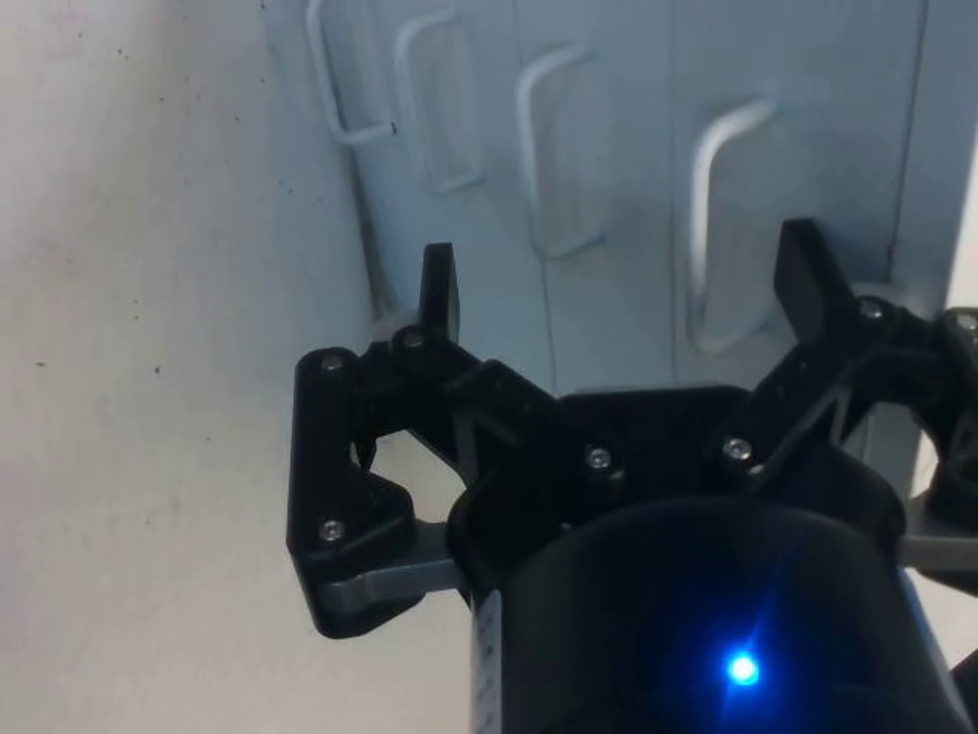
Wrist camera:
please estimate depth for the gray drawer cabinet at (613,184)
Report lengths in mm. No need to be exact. Roughly 303 millimetres.
